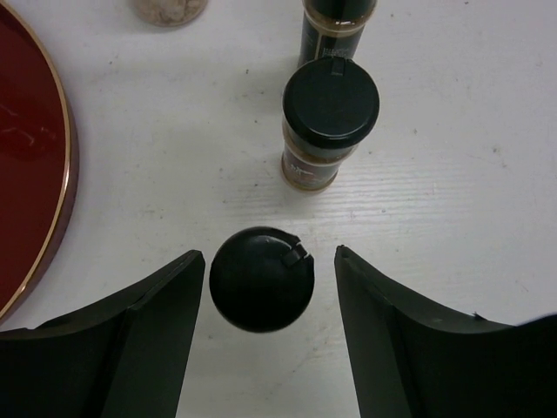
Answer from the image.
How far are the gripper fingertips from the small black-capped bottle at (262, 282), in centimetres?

about 2.1 cm

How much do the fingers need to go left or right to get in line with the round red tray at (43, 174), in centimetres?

left 15.9 cm

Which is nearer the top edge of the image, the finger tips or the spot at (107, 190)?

the spot at (107, 190)

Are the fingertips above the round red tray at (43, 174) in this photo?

no

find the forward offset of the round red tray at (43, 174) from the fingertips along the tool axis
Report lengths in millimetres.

about 91 mm

